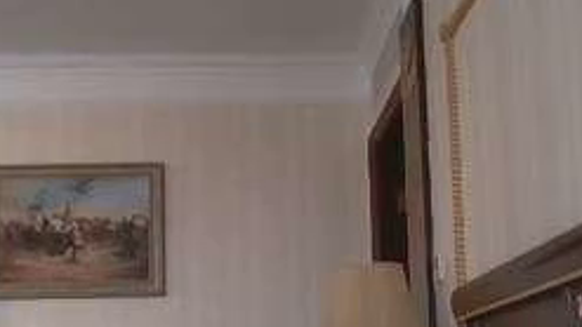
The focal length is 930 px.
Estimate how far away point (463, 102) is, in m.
2.521
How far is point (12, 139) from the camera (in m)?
4.142
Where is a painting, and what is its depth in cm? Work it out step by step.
Position in the image: (76, 229)
Edges: (75, 165), (75, 297)
Apparent span = 297 − 165 = 132 px
Physical span ≈ 59.0 cm
Distance from the camera = focal length × physical span / apparent span = 930 × 59.0 / 132 = 415.7 cm
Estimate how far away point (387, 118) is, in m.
3.750
